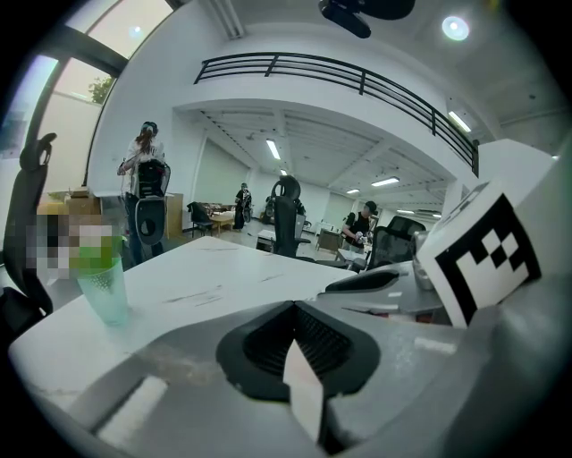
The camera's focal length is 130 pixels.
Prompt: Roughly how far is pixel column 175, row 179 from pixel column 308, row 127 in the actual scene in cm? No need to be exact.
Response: About 293 centimeters.

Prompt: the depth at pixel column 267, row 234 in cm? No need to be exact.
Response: Maybe 195 centimeters.

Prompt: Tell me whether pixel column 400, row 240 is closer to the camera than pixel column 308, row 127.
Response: Yep.

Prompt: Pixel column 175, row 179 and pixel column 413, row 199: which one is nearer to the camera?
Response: Going with pixel column 175, row 179.

